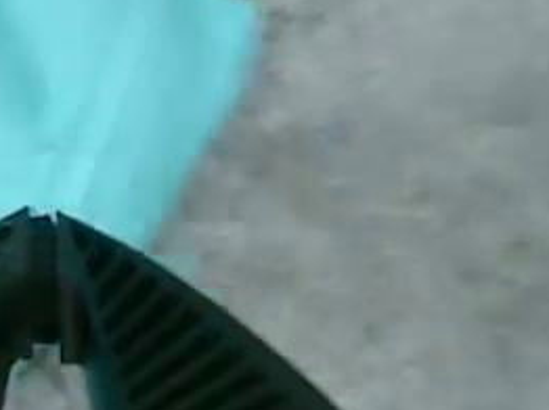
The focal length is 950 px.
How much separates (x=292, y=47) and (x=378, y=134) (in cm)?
2.5

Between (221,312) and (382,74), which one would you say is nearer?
(221,312)

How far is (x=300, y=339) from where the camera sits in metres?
0.20

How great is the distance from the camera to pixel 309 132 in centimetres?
17.9

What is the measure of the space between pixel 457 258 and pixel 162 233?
59 mm

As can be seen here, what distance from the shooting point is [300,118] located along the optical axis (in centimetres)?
17.8

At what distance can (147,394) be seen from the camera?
9.8cm

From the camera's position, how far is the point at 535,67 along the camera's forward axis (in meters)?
0.18

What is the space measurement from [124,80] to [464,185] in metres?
0.07

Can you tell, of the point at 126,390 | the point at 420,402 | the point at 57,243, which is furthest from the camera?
the point at 420,402

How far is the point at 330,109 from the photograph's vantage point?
17.8 cm

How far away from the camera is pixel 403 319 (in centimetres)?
20.3

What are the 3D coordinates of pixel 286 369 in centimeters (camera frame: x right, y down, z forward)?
(0.1, 1.7, 10.2)

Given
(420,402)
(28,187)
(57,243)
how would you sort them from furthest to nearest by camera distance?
(420,402) > (28,187) > (57,243)

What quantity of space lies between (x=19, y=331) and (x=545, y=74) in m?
0.11

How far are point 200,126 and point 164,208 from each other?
18mm

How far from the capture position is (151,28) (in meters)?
0.16

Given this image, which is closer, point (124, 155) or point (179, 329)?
point (179, 329)

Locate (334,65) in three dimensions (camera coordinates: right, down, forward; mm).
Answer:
(11, -25, 175)

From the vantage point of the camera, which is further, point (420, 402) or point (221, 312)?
point (420, 402)

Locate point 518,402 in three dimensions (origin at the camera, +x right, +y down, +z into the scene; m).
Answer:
(0.050, 0.041, 0.218)

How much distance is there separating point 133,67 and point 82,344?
0.06 meters

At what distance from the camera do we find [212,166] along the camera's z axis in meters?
0.18
